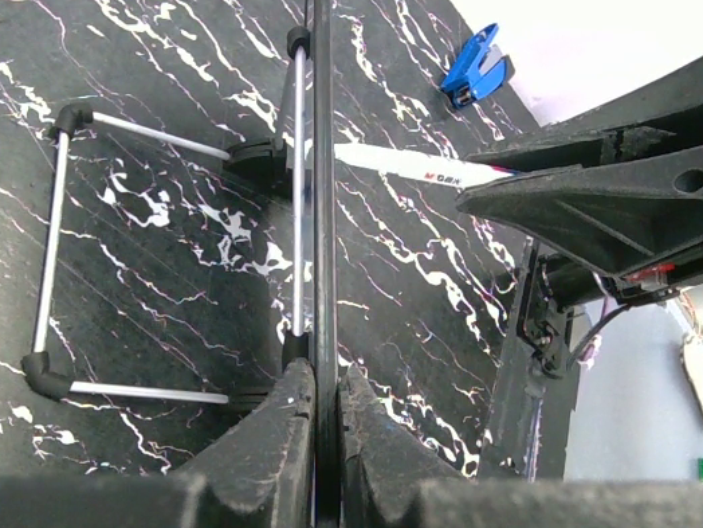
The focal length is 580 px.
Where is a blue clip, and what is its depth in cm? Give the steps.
Pixel: (480, 71)
Edge pixels: (463, 47), (492, 92)
Size in pixels = sqrt((492 - 463)^2 + (92 - 47)^2) = 54 px
Physical size: about 6.2 cm
Distance = focal length * physical size / size in pixels = 580 * 6.2 / 54 = 66.6 cm
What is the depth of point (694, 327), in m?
0.952
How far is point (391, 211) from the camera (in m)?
0.489
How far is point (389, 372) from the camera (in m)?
0.431
